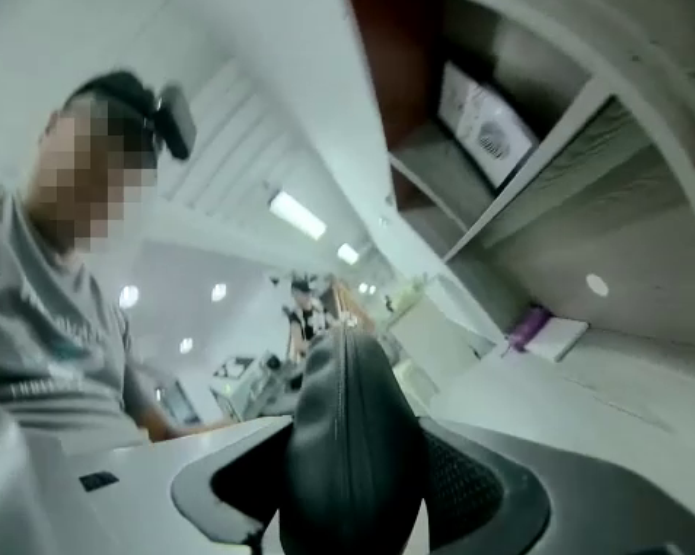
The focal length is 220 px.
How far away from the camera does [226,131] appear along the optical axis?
1.567 m

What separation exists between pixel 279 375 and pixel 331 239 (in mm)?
4177

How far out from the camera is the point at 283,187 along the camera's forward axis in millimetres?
2527

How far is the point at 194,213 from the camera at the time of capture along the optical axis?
5.813 ft

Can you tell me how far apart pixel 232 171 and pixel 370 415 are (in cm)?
237.5

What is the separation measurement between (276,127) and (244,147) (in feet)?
1.158

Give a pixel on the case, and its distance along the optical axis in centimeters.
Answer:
(344, 449), 6.8 centimeters

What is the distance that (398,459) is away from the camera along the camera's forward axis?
0.224 feet

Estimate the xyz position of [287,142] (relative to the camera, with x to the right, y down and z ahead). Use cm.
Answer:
(-60.1, -138.7, 208.8)

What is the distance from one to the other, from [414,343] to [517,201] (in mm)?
996

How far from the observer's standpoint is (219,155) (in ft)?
5.497

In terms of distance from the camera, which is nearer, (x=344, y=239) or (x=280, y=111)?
(x=280, y=111)

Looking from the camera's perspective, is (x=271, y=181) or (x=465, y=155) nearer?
(x=465, y=155)

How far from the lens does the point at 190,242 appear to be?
1.823m

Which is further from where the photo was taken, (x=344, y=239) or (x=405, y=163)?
(x=344, y=239)

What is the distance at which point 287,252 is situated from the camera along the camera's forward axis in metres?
3.254

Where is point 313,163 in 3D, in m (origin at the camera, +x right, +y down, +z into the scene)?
(-0.405, -1.386, 2.584)

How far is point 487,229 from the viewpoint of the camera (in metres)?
0.504
